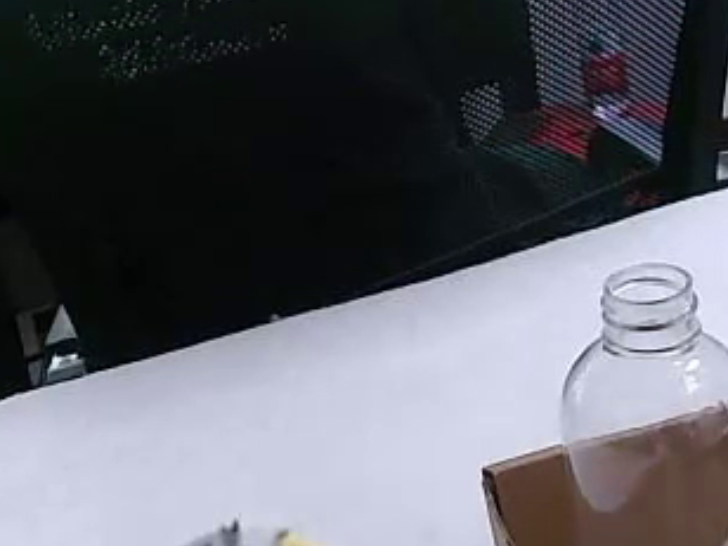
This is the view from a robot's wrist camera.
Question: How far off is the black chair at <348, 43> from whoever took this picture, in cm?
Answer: I'd say 67.0 cm.

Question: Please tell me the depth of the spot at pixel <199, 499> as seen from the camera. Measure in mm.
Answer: About 409 mm.

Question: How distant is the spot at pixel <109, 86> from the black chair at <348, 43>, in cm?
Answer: Estimated: 14.9 cm.

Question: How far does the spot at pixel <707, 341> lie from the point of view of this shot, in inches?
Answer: Roughly 9.6 in from the viewpoint.

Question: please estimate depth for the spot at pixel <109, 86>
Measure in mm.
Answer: Roughly 652 mm from the viewpoint.

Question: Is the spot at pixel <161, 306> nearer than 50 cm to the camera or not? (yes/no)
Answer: no

